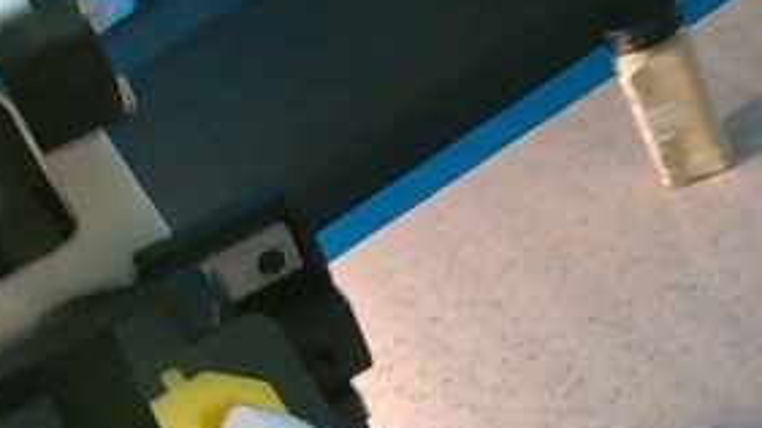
Is the small bottle small enough across to fit between gripper fingers set to 9cm? Write 1 for yes and 0 for no.
Answer: 1
To place the small bottle at the horizontal centre of the image, should we move it left or right?
Answer: Left
